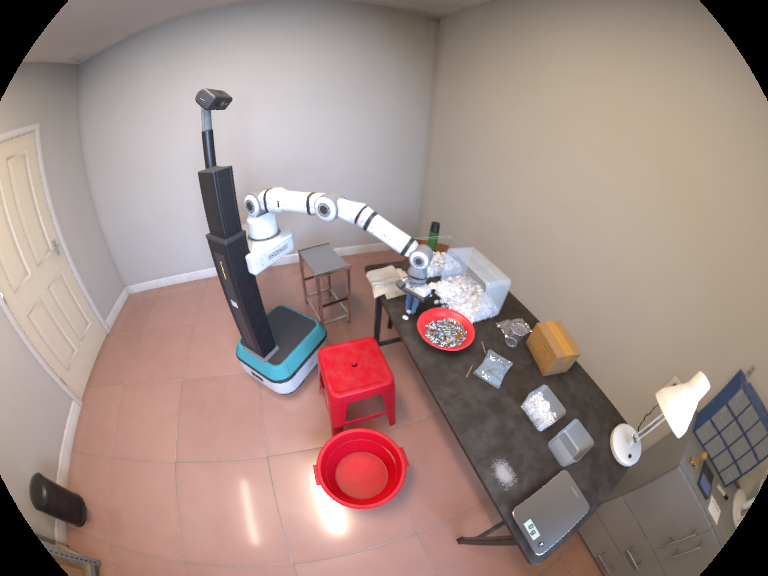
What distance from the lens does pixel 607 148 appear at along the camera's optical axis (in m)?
0.778

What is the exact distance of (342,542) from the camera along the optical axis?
755 mm

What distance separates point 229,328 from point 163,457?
111.9cm

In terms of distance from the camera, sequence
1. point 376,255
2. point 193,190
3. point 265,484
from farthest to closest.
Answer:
point 376,255
point 193,190
point 265,484

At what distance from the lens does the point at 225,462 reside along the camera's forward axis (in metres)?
0.976

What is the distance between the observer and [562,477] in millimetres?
451

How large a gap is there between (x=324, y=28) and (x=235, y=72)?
0.812m

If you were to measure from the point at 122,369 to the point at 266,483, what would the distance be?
1563mm

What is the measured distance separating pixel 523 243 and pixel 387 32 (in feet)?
7.029

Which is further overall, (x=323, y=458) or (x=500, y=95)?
(x=500, y=95)

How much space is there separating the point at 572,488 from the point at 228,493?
1.466 m

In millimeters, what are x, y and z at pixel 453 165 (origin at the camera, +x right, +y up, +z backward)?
(604, 1064, -2009)

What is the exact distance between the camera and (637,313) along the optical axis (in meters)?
0.799

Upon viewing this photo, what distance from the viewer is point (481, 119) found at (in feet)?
5.056

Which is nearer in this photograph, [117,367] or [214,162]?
[214,162]

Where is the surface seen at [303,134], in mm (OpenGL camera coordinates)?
(-690, 1316, -1863)

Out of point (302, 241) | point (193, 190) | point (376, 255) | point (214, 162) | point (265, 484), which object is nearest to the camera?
point (214, 162)

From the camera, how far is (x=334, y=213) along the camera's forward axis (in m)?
0.849

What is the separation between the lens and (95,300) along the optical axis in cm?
130.2

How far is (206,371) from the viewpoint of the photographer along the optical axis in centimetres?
141.9

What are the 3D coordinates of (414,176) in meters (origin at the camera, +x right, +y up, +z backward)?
(0.314, 1.147, -2.468)

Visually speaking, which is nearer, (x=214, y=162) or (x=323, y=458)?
(x=214, y=162)

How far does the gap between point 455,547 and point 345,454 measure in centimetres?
75.6
